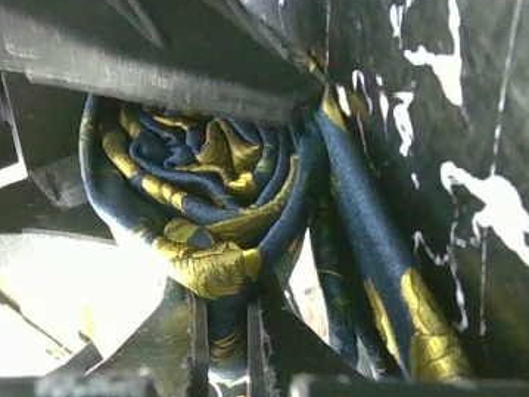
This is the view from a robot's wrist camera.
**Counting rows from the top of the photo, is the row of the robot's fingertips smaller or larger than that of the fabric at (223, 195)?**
Larger

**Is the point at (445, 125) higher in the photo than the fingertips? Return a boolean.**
True

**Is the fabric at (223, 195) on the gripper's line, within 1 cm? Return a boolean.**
False

